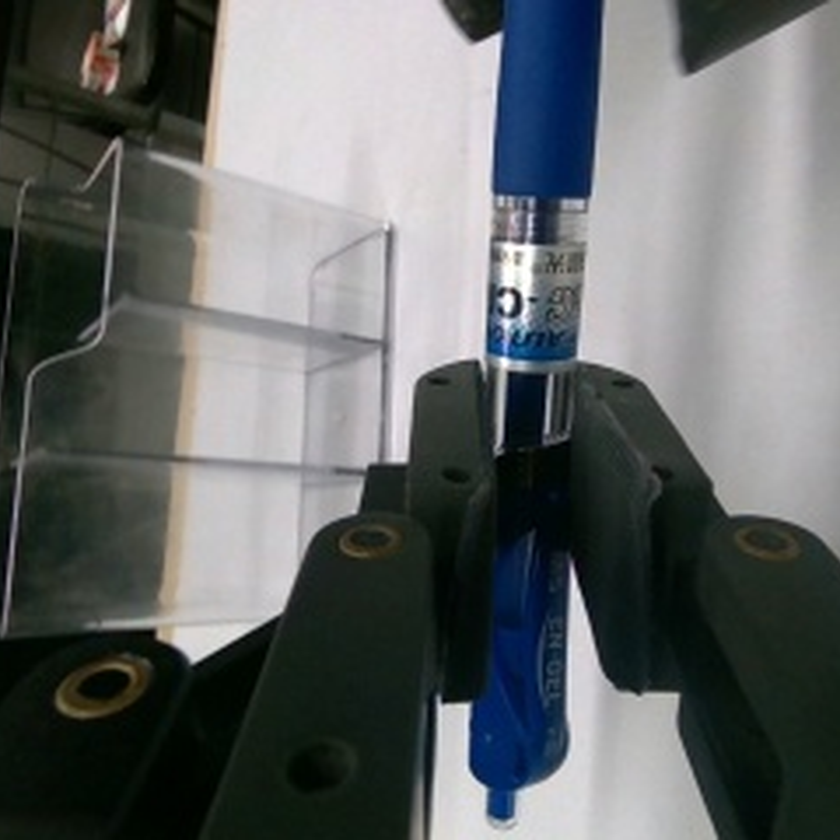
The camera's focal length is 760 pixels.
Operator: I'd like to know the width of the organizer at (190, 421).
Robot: It measures about 11.5 centimetres.
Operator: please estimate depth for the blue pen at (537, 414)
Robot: Around 9.1 centimetres.
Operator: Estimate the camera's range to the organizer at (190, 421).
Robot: 20.2 centimetres.
